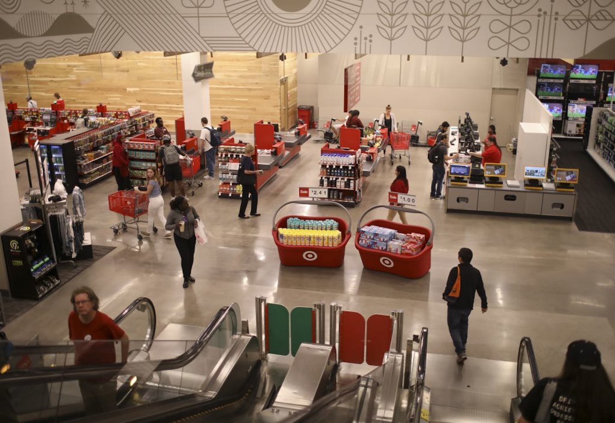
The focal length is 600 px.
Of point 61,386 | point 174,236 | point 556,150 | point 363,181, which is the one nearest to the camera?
point 61,386

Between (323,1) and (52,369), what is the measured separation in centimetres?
523

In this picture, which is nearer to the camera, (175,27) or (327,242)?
(175,27)

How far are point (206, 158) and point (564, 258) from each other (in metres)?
8.91

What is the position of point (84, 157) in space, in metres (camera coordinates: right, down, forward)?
(-5.49, -1.33, 14.88)

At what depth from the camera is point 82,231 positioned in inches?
399

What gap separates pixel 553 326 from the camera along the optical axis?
26.7ft

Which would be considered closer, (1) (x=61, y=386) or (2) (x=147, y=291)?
(1) (x=61, y=386)

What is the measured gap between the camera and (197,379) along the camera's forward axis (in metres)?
5.34

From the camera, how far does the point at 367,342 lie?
6.82 metres

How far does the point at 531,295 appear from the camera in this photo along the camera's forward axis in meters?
9.02

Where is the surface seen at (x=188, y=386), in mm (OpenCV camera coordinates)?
(-1032, 1516, 5211)

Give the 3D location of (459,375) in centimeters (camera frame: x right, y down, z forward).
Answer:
(177, 192, 704)

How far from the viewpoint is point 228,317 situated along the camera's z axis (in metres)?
6.57

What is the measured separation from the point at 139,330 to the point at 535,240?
24.0 ft

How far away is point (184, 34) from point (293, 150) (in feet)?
31.7

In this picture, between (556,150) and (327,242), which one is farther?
(556,150)

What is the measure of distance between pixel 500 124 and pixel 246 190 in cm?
1059

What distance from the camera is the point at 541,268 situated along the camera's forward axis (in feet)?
32.8

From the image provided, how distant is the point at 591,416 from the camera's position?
3361mm

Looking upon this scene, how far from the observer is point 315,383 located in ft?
18.6

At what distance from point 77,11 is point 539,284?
25.6 ft

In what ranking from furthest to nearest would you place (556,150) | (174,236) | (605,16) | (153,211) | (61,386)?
(556,150)
(153,211)
(174,236)
(605,16)
(61,386)
